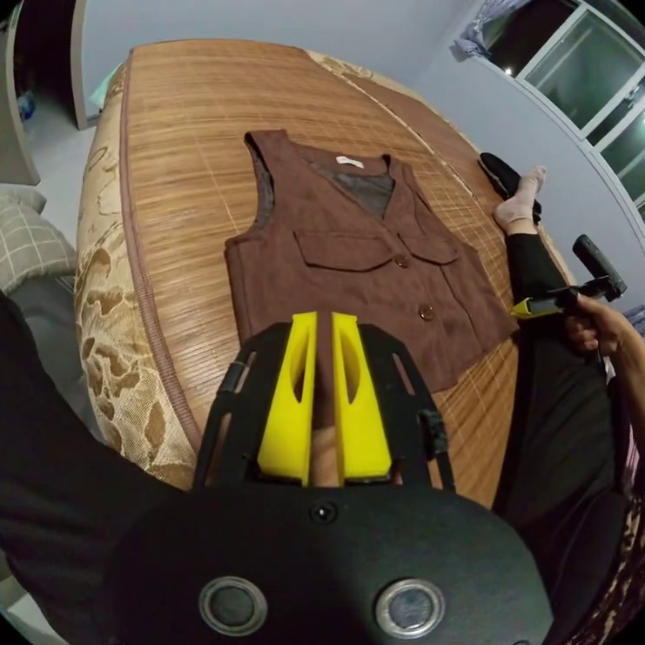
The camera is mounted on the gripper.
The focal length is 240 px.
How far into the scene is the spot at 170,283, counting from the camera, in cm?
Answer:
20.3 centimeters
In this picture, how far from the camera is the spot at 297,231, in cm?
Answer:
27.8 centimeters
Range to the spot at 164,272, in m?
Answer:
0.204 meters
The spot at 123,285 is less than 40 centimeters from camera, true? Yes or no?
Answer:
Yes
